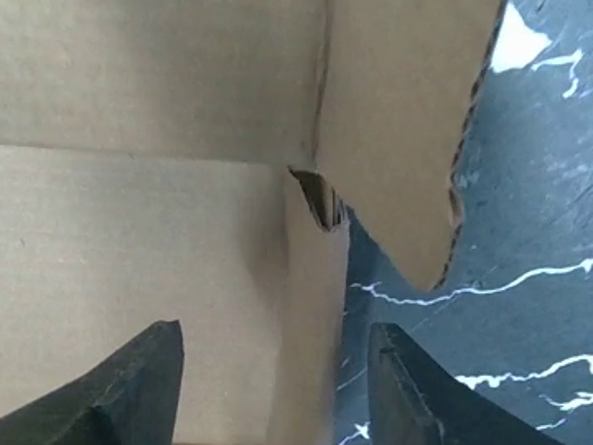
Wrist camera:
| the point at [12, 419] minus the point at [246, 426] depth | -10.9cm |
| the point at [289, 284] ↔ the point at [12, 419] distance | 9.3cm |
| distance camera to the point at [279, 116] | 11.7cm |
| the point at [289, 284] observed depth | 17.7cm |
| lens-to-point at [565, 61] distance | 16.0cm |
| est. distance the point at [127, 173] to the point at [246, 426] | 7.9cm |
